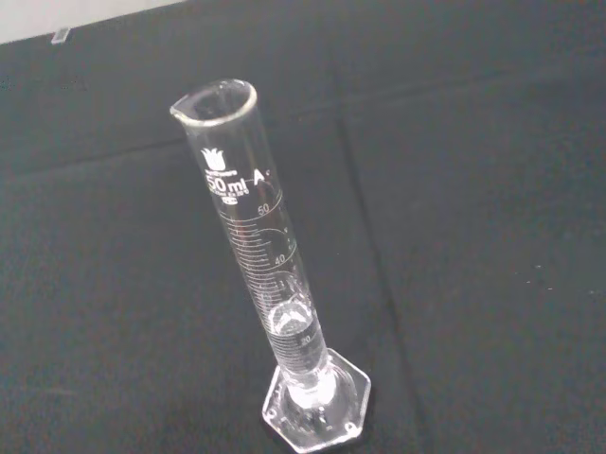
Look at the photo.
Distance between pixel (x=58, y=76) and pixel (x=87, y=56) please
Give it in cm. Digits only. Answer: 4.9
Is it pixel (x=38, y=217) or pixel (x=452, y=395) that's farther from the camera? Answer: pixel (x=38, y=217)
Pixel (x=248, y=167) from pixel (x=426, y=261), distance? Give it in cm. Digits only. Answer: 21.8
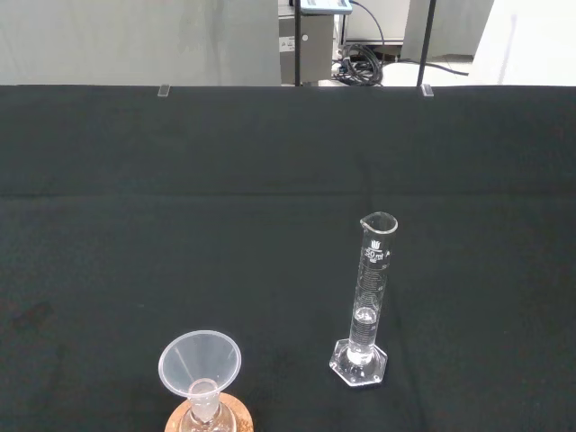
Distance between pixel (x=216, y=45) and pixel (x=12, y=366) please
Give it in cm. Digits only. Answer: 172.7
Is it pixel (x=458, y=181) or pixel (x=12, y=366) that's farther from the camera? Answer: pixel (x=458, y=181)
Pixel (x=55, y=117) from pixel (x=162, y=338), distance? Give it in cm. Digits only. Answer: 53.7
